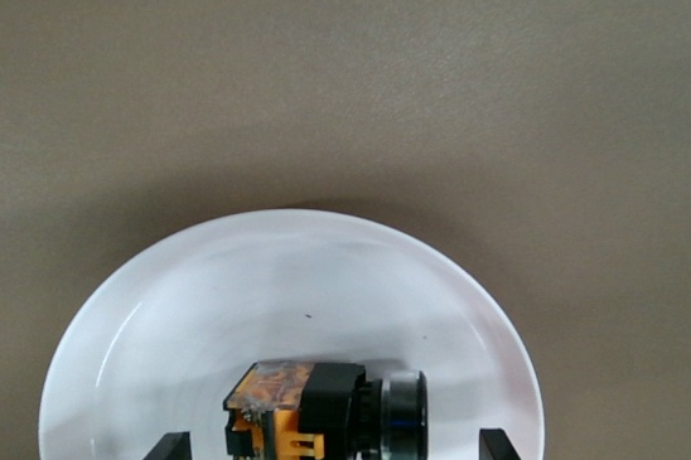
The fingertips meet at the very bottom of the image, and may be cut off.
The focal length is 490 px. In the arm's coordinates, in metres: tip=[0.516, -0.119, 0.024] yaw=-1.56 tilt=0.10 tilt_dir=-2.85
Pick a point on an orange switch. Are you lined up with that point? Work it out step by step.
Orange switch: at (328, 420)
Going straight down, the gripper lands at: (334, 439)
Gap right in the picture ≈ -0.002 m
Gap up in the picture ≈ 0.010 m
Picture right, in the arm's axes = (cos(yaw), sin(yaw)) = (cos(-1.56), sin(-1.56)) = (0.011, -1.000)
Picture up, in the arm's axes = (-sin(yaw), cos(yaw)) = (1.000, 0.011)
Move = gap right × picture right + gap up × picture up = -0.002 × (0.011, -1.000) + 0.010 × (1.000, 0.011) = (0.010, 0.002) m
Target = tip + move = (0.516, -0.119) + (0.010, 0.002) = (0.526, -0.117) m
Distance to move = √(0.010² + 0.002²) = 0.010 m
Lined up (within 0.02 m)? 0.010 < 0.02, so yes
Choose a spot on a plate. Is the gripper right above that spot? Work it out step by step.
Plate: at (151, 337)
Going straight down, the gripper lands at: (334, 439)
Gap right in the picture ≈ -0.069 m
Gap up in the picture ≈ 0.028 m
Picture right, in the arm's axes = (cos(yaw), sin(yaw)) = (cos(-1.56), sin(-1.56)) = (0.011, -1.000)
Picture up, in the arm's axes = (-sin(yaw), cos(yaw)) = (1.000, 0.011)
Move = gap right × picture right + gap up × picture up = -0.069 × (0.011, -1.000) + 0.028 × (1.000, 0.011) = (0.027, 0.069) m
Target = tip + move = (0.516, -0.119) + (0.027, 0.069) = (0.543, -0.050) m
Distance to move = √(0.027² + 0.069²) = 0.074 m
Lined up (within 0.02 m)? 0.074 ≥ 0.02, so no
